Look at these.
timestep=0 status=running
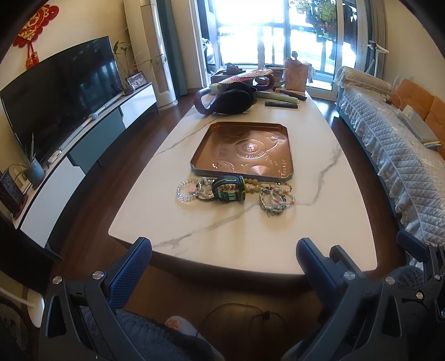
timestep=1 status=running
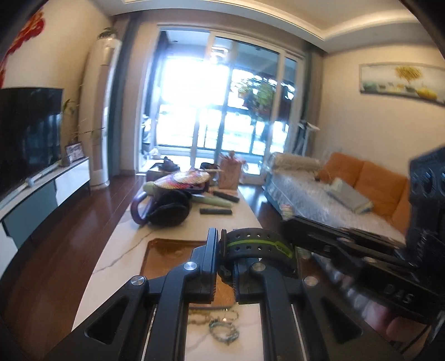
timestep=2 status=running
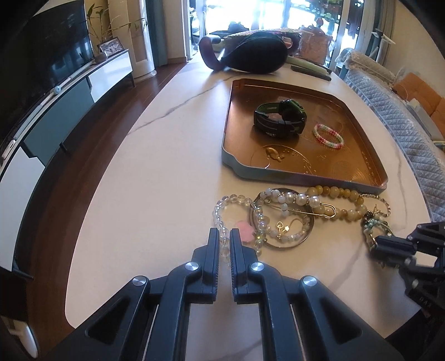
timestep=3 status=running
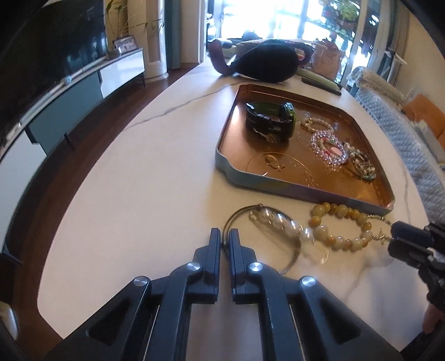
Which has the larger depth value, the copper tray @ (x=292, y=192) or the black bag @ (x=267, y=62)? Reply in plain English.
For the copper tray @ (x=292, y=192) versus the black bag @ (x=267, y=62), the deeper object is the black bag.

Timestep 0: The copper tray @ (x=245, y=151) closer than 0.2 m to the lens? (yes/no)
no

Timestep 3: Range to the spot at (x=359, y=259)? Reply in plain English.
The camera sees the spot at (x=359, y=259) at a depth of 0.118 m.

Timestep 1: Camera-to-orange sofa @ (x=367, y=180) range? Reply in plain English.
The photo places the orange sofa @ (x=367, y=180) at a depth of 1.127 m.

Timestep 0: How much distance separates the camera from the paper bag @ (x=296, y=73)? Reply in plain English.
The camera depth at the paper bag @ (x=296, y=73) is 0.744 m.

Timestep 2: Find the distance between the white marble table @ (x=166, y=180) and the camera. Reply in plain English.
The white marble table @ (x=166, y=180) sits 0.177 m from the camera.

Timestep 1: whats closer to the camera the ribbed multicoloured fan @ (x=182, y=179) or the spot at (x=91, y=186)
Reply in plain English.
Comparing the ribbed multicoloured fan @ (x=182, y=179) and the spot at (x=91, y=186), the smaller distance from the camera belongs to the ribbed multicoloured fan @ (x=182, y=179).

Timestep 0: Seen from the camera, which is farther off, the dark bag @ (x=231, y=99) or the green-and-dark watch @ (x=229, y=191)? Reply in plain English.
Checking the dark bag @ (x=231, y=99) against the green-and-dark watch @ (x=229, y=191), the farther from the camera turns out to be the dark bag.

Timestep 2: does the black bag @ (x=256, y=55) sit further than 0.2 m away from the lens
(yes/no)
yes

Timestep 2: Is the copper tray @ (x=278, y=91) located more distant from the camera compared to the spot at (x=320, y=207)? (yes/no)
yes

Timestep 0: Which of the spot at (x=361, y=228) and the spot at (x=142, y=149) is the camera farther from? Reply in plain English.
Between the spot at (x=361, y=228) and the spot at (x=142, y=149), the one lying at greater depth is the spot at (x=142, y=149).

